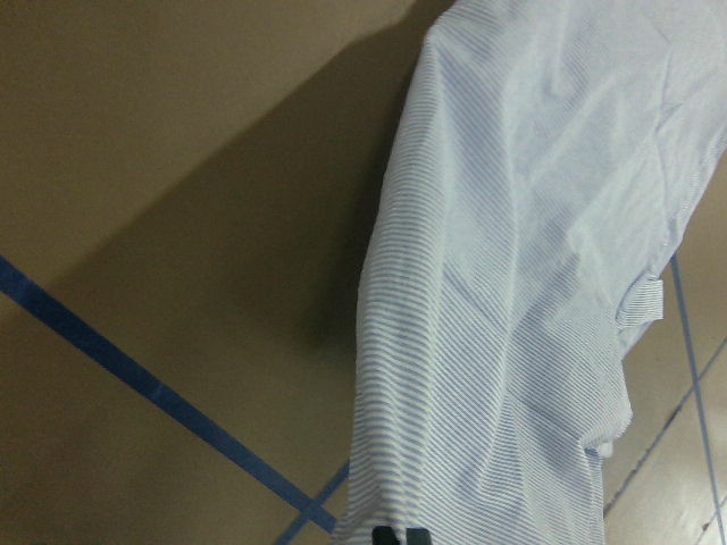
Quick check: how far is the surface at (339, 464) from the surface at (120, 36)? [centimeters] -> Roughly 23.4cm.
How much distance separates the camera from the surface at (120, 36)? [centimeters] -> Roughly 19.6cm.
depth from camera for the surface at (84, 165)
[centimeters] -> Roughly 19.7cm.
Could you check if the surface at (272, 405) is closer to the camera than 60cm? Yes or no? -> Yes.
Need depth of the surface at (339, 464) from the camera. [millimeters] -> Roughly 299mm.
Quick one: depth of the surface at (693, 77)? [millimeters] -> Roughly 414mm.
